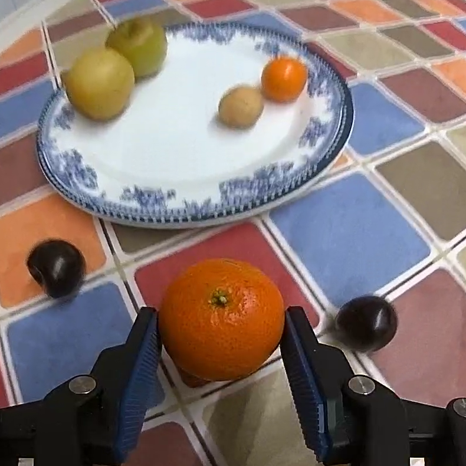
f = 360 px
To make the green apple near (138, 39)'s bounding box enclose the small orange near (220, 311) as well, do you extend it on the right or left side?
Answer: Right.
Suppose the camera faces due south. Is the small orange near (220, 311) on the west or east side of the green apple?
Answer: West.
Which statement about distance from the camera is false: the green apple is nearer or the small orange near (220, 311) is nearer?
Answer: The green apple is nearer.
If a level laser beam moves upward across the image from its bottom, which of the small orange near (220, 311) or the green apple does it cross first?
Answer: The small orange.
